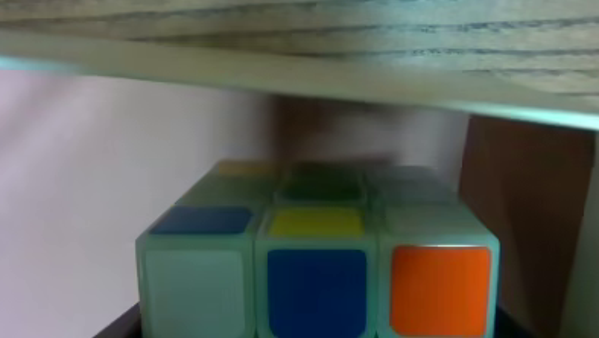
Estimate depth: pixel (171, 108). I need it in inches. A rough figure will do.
6 in
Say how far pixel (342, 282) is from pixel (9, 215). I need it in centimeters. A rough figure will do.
15 cm
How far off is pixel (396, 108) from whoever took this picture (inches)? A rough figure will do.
6 in
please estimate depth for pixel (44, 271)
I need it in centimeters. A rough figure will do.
18 cm
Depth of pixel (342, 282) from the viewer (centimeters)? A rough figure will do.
7 cm
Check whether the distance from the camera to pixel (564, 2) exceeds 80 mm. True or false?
true
